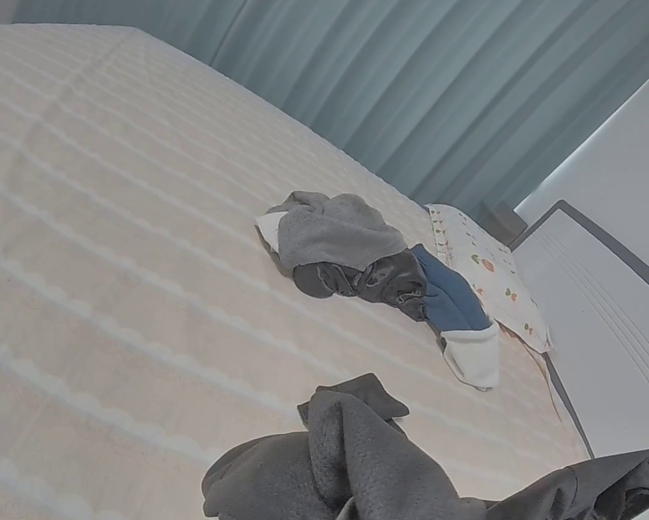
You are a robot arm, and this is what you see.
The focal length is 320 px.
Q: Which is further into the scene, the surface at [252, 292] or the surface at [276, 157]?
A: The surface at [276, 157].
Q: What's farther from the viewpoint: the surface at [397, 49] or the surface at [402, 156]?
A: The surface at [402, 156].
Q: Is the surface at [280, 370] nearer than 20in to the camera or not?
A: Yes.
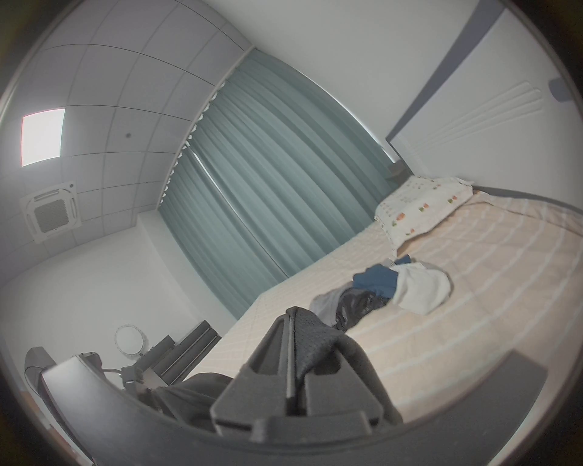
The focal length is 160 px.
Q: Which is further into the scene, the surface at [145, 232] or the surface at [302, 137]?
A: The surface at [145, 232].
Q: What's farther from the viewpoint: the surface at [228, 370] or the surface at [353, 225]?
A: The surface at [353, 225].
Q: Is the surface at [374, 165] nearer than 30in to the camera or not?
A: No.
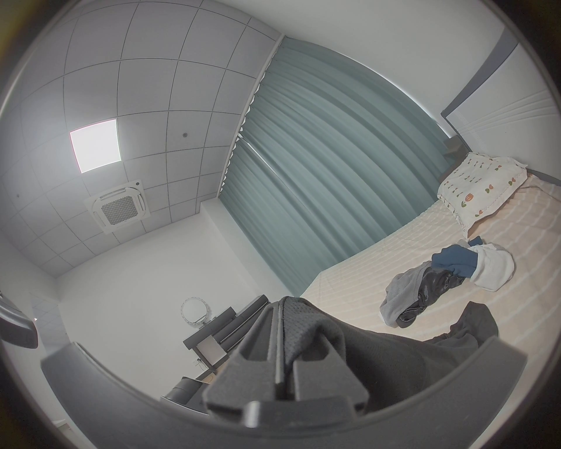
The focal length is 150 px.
Q: Which is further into the scene, the surface at [336, 207] or the surface at [201, 203]?
A: The surface at [201, 203].
Q: What's farther from the viewpoint: the surface at [302, 160] or the surface at [254, 270]?
A: The surface at [254, 270].
Q: Is the surface at [159, 238] nearer than 50in to the camera or not?
A: No.
